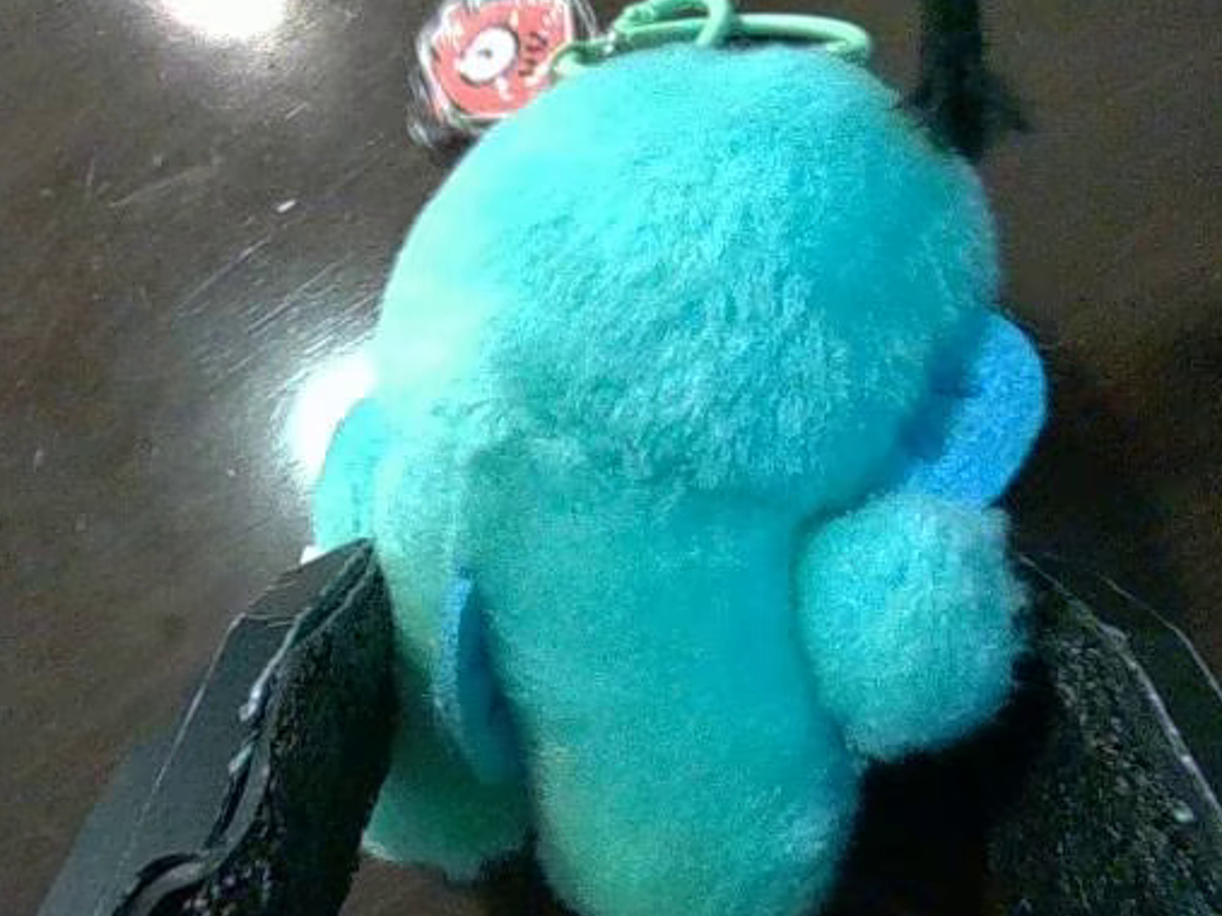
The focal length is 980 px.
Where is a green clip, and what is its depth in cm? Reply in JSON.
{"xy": [714, 20], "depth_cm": 13.9}
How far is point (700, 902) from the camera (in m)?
0.087
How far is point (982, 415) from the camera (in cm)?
8.4
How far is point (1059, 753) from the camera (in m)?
0.081
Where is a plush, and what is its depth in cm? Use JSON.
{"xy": [692, 502], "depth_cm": 8.2}
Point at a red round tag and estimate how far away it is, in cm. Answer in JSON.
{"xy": [500, 54], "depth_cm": 15.4}
